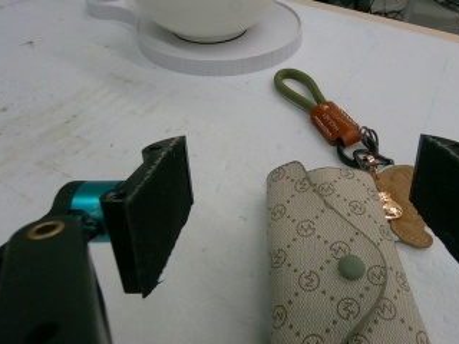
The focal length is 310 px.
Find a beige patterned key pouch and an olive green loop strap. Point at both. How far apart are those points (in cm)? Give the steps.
Beige patterned key pouch: at (340, 294), depth ≈ 11.6 cm
Olive green loop strap: at (293, 75), depth ≈ 26.9 cm
Difference in the image plane ≈ 13.0 cm
Depth difference = 26.9 - 11.6 = 15.3 cm
Total distance = √(difference in the image plane² + depth difference²) = √(13.0² + 15.3²) = 20.1 cm
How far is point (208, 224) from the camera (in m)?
0.168
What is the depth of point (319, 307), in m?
0.114
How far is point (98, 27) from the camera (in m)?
0.332
